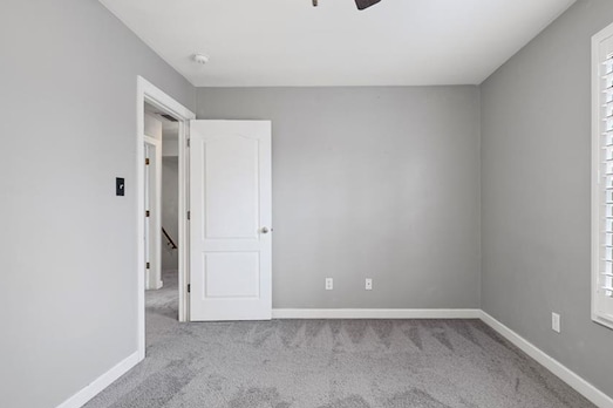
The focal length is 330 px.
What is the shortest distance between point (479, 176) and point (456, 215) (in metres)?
0.48

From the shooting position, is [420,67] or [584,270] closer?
[584,270]

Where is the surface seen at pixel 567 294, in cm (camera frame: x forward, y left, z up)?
(206, -173, -60)

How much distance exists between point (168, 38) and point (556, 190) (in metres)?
3.05

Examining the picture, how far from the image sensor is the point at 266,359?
2.57 meters

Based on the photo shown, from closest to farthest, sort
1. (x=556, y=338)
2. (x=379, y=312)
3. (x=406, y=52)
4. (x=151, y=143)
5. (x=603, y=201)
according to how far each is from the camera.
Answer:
(x=603, y=201), (x=556, y=338), (x=406, y=52), (x=379, y=312), (x=151, y=143)

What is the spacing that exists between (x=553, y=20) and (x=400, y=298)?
2695 mm

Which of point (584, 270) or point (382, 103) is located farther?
point (382, 103)

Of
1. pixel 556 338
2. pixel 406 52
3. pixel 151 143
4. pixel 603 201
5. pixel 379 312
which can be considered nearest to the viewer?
pixel 603 201

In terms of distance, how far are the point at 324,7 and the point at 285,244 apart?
2234 millimetres

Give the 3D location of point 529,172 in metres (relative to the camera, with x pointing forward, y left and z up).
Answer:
(2.52, -1.77, 0.25)

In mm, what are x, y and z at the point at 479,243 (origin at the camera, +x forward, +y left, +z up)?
(3414, -1856, -421)

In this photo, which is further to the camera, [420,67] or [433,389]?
[420,67]

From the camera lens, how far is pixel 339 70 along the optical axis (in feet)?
10.4

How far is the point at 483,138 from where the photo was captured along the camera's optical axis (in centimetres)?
335

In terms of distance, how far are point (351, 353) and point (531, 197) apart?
6.18 ft

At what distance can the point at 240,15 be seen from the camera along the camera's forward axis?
7.65 feet

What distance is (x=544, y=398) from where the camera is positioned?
1873mm

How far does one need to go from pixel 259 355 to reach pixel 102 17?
259 cm

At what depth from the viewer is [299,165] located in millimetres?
3609

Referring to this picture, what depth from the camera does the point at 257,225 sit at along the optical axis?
3469 mm

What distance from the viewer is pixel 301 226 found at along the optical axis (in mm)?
3592

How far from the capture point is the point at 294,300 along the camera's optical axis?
11.7ft
